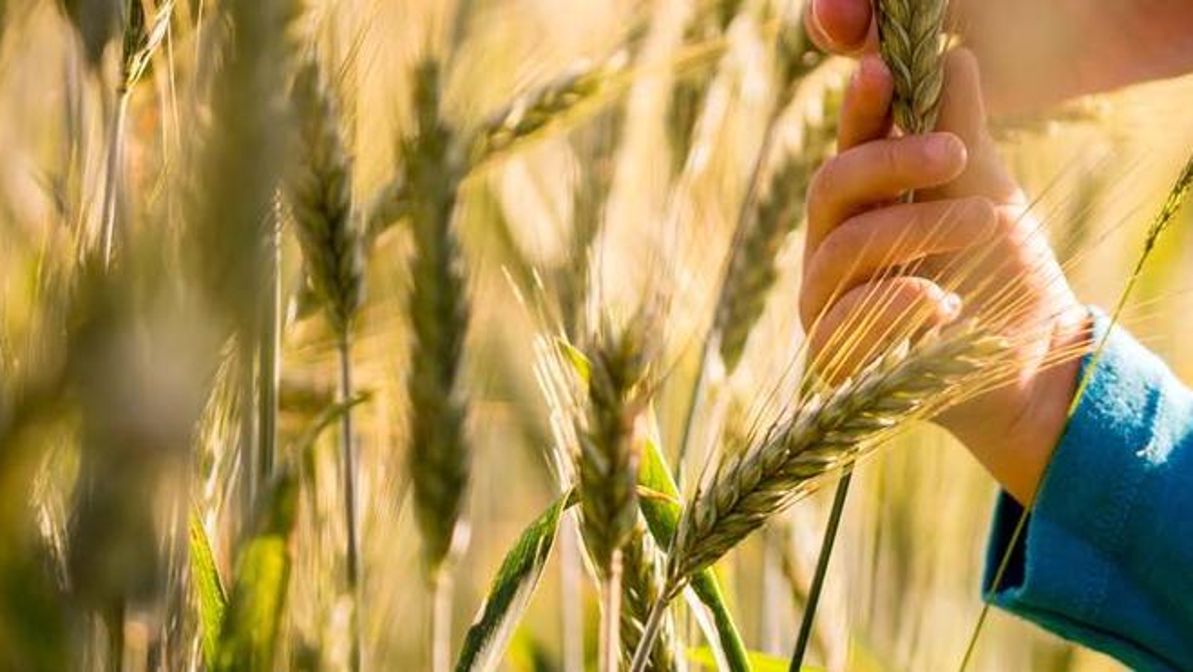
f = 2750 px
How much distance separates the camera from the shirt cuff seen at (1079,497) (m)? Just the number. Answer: 0.621
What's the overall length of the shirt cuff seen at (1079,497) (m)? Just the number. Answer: 0.068
